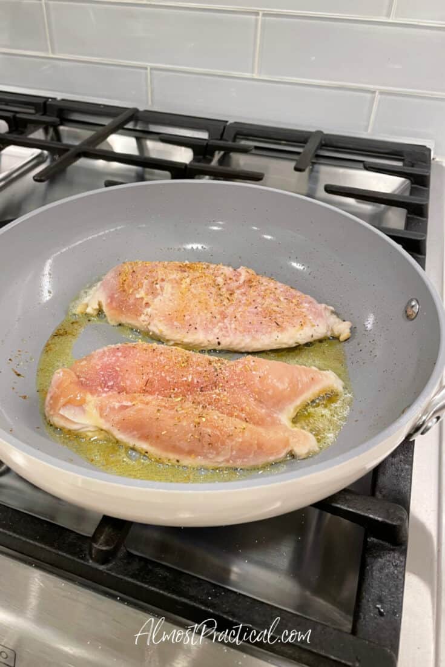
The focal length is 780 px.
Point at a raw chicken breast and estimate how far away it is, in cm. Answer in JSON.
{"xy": [189, 403], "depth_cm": 52.1}
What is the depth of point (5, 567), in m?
0.435
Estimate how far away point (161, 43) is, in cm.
75.1
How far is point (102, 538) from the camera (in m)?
0.426
